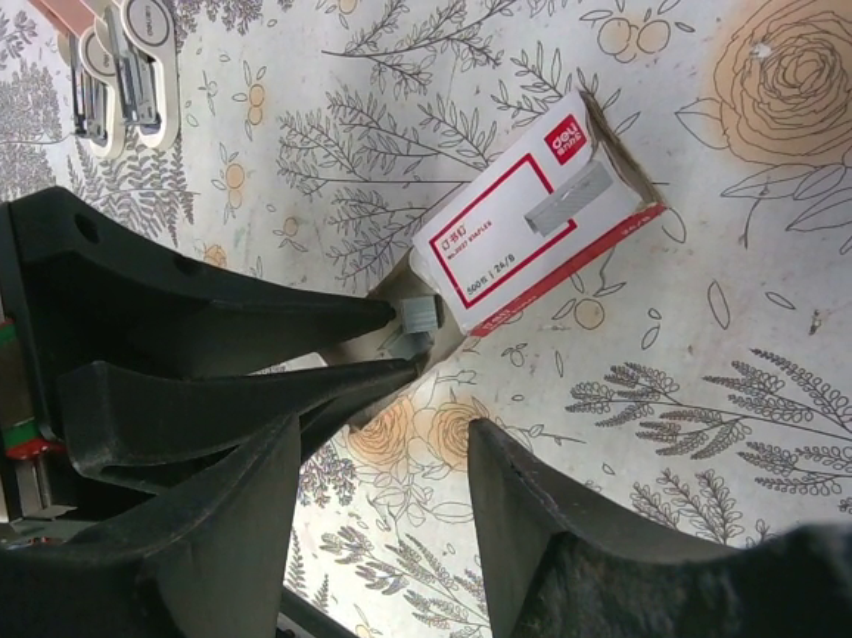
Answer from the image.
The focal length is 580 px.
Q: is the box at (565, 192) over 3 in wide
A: no
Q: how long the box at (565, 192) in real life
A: 3 in.
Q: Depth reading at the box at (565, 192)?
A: 6 in from the camera.
